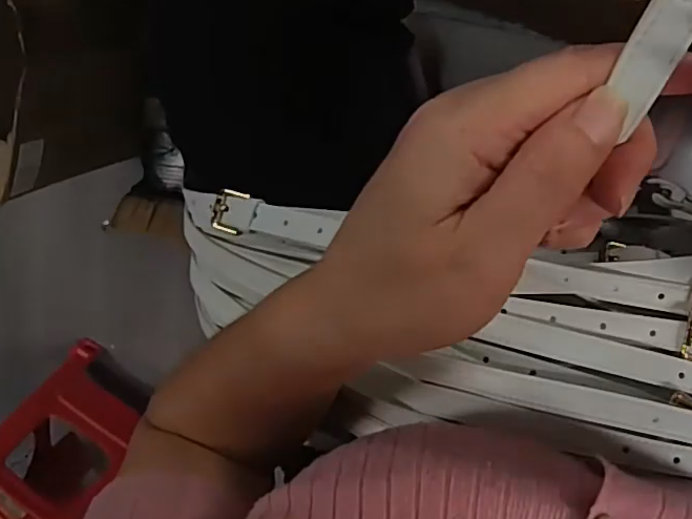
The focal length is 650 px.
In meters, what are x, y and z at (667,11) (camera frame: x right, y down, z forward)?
(0.076, -0.061, 0.134)

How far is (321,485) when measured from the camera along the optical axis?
235 mm

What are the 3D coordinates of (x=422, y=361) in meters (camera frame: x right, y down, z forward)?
(0.037, 0.050, 0.312)

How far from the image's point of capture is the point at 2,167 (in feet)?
2.51

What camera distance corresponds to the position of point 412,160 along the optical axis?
16.7cm

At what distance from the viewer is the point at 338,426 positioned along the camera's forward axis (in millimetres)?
340

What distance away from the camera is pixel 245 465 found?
310 mm

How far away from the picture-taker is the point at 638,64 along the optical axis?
0.480 feet

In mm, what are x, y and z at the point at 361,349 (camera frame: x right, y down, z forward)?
(4, 27, 195)

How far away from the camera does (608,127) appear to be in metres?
0.15

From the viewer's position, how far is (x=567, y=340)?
289mm

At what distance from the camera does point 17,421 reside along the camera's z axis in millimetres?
1058
